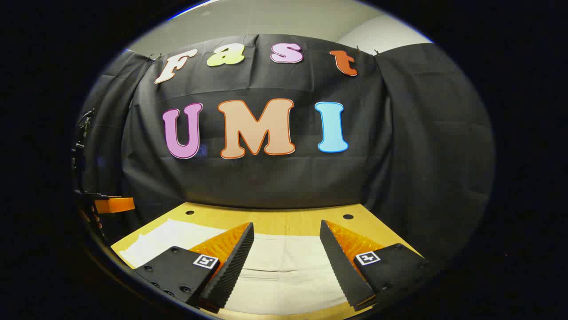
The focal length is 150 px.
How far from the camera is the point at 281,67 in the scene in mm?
590

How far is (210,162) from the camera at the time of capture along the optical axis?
0.605 meters

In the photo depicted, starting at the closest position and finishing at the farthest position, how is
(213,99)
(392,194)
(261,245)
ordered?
(261,245)
(213,99)
(392,194)

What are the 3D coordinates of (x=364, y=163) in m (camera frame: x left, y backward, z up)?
(-0.423, -0.665, -0.001)

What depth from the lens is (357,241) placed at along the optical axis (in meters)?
0.096

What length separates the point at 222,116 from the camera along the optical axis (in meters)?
0.573

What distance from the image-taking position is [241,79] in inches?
22.26

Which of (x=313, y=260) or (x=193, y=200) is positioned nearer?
(x=313, y=260)

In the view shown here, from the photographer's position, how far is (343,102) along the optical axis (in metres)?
0.644

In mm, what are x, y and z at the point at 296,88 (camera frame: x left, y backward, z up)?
(-57, -609, 422)

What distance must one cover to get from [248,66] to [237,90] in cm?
18.8

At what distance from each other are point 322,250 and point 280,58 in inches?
40.31

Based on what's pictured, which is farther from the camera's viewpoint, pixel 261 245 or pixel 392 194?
pixel 392 194

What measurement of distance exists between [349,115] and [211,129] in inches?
27.07

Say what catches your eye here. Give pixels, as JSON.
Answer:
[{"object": "trousers", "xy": [279, 275]}]

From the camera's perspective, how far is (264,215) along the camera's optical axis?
2.048ft

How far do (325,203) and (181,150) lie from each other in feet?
2.634

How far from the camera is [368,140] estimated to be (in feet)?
2.143
